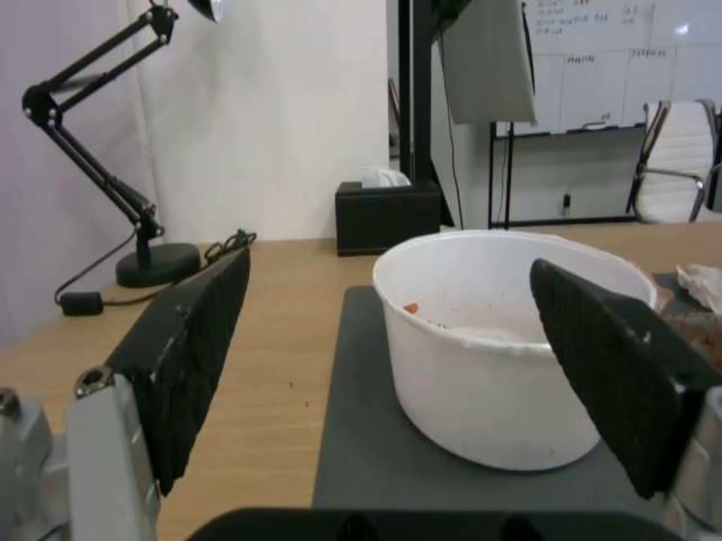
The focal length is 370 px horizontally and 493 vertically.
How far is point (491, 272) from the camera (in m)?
0.423
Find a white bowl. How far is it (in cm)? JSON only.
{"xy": [482, 385], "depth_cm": 24.3}
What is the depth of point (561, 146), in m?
2.886
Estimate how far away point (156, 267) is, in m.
0.641
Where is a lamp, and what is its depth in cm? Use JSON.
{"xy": [154, 265], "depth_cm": 65.1}
